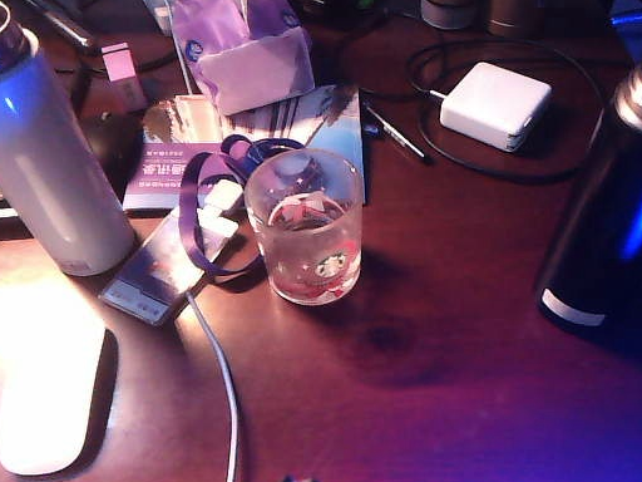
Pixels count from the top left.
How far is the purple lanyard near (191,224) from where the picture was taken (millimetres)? 466 millimetres
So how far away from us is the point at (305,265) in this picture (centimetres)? 38.4 centimetres
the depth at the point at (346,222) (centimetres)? 36.8 centimetres
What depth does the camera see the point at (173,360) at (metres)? 0.408 metres
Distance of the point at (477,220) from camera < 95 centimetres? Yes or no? yes
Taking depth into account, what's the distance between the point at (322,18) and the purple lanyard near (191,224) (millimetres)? 326 millimetres
